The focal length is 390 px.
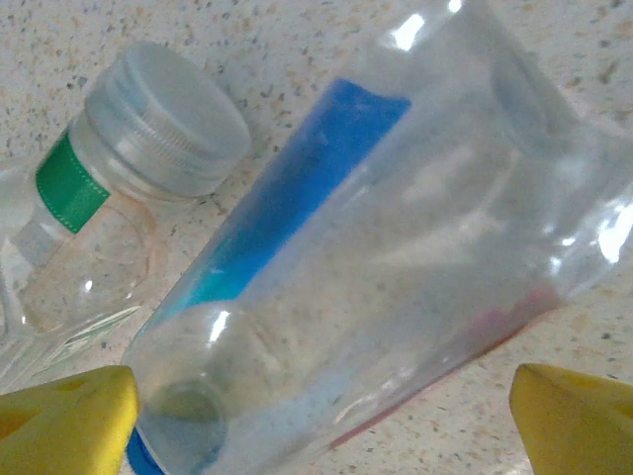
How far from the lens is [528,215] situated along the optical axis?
0.349ft

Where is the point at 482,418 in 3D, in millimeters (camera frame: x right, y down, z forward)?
(52, 56, 121)

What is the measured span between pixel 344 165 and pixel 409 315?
0.050 m

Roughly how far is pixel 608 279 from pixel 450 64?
0.237 feet

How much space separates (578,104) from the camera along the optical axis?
0.098 m

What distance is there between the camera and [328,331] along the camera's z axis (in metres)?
0.131

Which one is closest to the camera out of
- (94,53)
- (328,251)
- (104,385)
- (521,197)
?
(104,385)

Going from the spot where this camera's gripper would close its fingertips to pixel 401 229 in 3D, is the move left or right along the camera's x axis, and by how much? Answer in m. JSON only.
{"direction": "right", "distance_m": 0.024}

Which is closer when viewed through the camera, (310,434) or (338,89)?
(338,89)

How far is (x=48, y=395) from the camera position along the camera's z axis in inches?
2.92

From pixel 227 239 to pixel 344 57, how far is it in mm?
68

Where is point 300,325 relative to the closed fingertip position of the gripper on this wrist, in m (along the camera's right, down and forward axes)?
(-0.008, -0.006, 0.041)

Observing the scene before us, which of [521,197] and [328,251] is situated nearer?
[521,197]

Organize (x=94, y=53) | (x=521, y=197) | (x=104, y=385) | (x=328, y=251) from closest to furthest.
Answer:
(x=104, y=385) → (x=521, y=197) → (x=328, y=251) → (x=94, y=53)

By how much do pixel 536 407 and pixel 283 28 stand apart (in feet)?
0.410

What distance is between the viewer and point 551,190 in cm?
10.4

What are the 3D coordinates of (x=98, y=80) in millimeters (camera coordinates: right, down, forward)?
(-55, -40, 95)

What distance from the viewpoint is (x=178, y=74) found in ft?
0.356

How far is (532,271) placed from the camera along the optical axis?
0.355 ft

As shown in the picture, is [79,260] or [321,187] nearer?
[321,187]

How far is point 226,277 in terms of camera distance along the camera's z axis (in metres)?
0.130

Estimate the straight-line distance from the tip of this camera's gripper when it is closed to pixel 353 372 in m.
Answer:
0.039

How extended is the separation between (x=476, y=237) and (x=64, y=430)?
10.7 cm

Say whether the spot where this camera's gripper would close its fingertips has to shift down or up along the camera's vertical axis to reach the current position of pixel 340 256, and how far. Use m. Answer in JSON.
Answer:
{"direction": "up", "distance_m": 0.030}

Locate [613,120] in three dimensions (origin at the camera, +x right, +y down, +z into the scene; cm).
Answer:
(7.4, -3.0, 9.6)

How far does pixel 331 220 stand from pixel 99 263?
0.358ft

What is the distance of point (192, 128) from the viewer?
100 millimetres
